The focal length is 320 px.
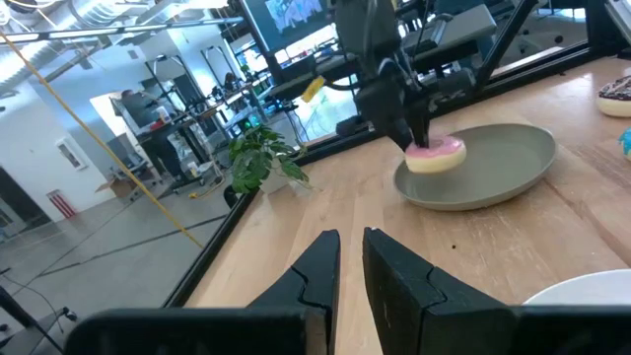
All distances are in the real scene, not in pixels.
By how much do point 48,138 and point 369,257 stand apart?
5.821 m

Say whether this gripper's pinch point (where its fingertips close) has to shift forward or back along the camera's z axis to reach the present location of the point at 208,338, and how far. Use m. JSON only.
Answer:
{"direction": "back", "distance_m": 0.074}

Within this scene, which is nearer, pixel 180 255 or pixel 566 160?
pixel 566 160

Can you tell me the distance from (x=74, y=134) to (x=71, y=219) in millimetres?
1264

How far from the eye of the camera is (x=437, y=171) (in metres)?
0.394

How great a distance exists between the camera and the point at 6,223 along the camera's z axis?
170.39 inches

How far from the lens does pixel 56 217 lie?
185.23 inches

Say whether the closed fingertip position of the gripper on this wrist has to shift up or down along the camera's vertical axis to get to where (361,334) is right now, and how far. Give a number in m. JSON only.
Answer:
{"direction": "down", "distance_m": 0.121}

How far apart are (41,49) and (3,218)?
2.337 metres

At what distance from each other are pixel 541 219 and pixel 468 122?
0.979 ft

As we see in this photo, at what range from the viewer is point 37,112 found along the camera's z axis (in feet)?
14.244

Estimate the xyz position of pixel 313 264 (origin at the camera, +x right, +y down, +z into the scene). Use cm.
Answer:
(-0.1, 2.0, 7.6)

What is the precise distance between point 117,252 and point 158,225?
45.7cm

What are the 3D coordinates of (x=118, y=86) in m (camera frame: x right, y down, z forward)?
(-2.748, -1.305, 4.364)

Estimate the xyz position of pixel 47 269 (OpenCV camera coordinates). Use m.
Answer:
(-3.032, 0.998, 3.543)

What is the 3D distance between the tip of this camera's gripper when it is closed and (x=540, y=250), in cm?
26.1

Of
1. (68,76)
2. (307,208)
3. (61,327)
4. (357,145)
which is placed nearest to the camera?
(307,208)

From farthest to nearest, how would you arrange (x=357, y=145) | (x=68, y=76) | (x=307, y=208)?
(x=68, y=76)
(x=357, y=145)
(x=307, y=208)

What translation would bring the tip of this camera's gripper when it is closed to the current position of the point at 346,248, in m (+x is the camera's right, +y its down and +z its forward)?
(0.027, 0.068, 0.303)

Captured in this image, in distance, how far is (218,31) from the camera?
4.633m

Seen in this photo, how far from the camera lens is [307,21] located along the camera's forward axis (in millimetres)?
1254

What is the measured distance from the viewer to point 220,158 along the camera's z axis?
12.974 feet

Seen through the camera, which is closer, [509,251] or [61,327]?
[509,251]

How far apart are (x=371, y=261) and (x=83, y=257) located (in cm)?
445.7

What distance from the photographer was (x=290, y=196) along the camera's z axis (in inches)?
25.03

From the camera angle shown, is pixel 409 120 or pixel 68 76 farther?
pixel 68 76

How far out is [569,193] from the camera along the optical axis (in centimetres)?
32.5
